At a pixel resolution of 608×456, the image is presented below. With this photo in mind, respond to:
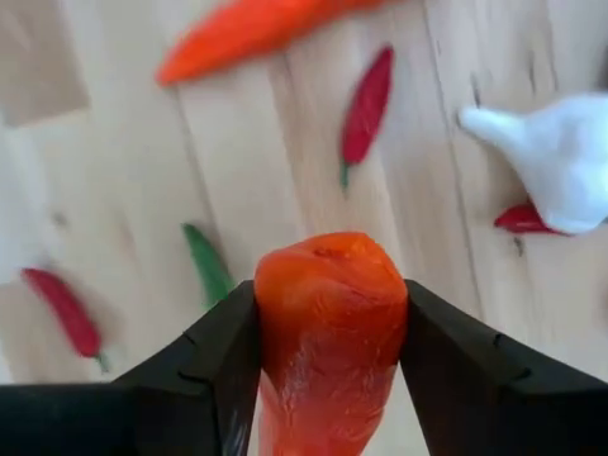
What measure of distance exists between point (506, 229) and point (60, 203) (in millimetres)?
225

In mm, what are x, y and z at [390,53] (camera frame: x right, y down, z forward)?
(39, -79, 188)

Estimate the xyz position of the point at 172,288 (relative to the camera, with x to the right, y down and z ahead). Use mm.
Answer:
(-68, 31, 212)

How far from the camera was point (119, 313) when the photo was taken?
8.44 inches

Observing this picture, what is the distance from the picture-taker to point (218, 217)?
0.677 ft

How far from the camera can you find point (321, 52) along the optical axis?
19.4 cm

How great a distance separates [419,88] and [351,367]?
0.150 m

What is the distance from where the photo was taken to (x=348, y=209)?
0.676 ft

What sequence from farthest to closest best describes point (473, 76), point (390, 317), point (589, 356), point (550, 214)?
point (589, 356)
point (473, 76)
point (550, 214)
point (390, 317)

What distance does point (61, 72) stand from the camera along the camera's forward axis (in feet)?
0.636

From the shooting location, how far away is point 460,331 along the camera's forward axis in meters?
0.077

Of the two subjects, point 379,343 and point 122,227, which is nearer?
point 379,343

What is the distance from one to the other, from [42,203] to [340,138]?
0.154m

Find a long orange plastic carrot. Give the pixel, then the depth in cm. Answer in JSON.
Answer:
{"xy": [331, 322], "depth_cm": 8.8}

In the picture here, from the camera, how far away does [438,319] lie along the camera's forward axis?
0.082 metres

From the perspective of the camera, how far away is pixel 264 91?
196 millimetres

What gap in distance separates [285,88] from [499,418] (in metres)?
0.169

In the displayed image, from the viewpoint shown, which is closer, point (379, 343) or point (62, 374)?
point (379, 343)
